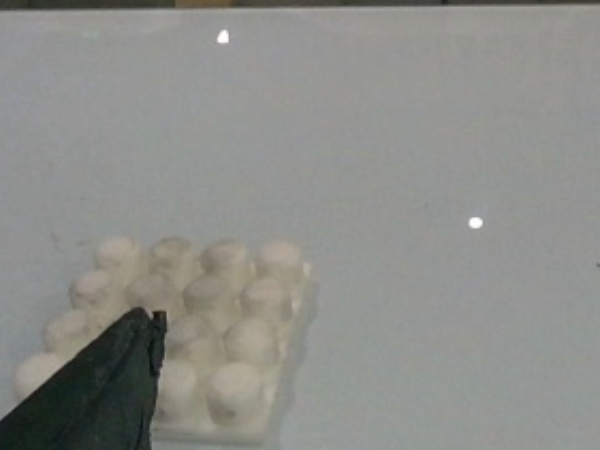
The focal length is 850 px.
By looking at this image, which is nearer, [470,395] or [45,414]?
[45,414]

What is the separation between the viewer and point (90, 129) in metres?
0.702

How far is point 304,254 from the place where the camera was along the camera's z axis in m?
0.543

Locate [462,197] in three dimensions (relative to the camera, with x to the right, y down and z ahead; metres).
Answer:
(0.113, -0.019, 0.585)

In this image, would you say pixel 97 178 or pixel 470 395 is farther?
pixel 97 178

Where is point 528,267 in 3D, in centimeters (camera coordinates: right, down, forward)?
(14.1, 2.7, 51.9)

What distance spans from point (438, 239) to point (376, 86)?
0.228 metres

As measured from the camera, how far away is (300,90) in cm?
73.9

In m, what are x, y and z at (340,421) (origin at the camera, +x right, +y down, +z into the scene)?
(0.021, 0.096, 0.433)

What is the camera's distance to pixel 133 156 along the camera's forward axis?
0.661 m

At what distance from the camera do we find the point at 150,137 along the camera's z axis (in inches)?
27.02

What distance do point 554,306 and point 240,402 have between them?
0.186 meters

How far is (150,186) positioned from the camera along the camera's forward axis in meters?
0.623

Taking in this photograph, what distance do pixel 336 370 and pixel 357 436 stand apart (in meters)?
0.045

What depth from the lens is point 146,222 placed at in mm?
583

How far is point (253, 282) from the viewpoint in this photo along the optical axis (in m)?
0.521

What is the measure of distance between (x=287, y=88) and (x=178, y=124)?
0.104m

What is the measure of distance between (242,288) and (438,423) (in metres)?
0.149

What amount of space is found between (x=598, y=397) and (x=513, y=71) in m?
0.383

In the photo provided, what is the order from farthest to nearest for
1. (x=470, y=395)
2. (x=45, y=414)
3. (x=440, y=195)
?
(x=440, y=195), (x=470, y=395), (x=45, y=414)

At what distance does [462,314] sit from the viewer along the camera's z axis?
0.489m

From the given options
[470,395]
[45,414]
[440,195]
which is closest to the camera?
[45,414]
